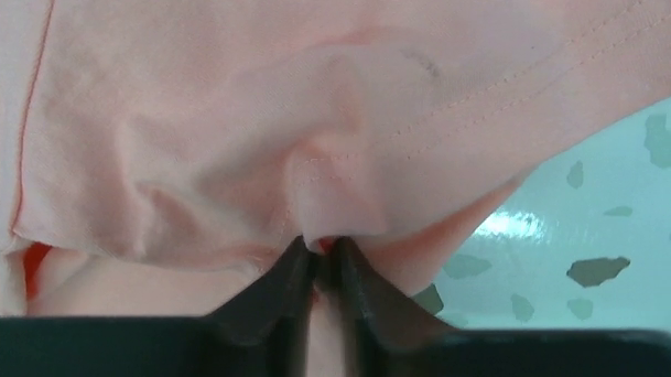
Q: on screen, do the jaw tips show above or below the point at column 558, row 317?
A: above
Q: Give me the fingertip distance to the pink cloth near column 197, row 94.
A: approx. 7 centimetres
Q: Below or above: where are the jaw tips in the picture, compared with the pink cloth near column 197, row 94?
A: below
